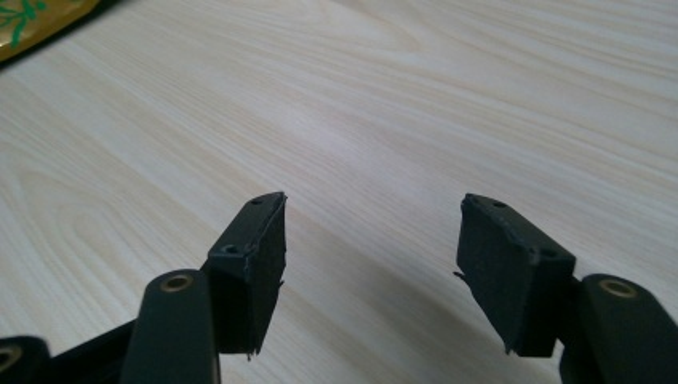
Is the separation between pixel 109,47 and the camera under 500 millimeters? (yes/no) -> Yes
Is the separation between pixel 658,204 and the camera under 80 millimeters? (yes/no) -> No
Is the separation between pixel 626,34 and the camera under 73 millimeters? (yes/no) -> No
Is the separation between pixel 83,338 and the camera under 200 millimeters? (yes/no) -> Yes
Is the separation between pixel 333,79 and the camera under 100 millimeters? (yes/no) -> No
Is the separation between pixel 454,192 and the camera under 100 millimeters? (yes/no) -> No
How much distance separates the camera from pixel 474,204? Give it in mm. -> 90
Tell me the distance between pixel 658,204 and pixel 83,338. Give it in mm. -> 234
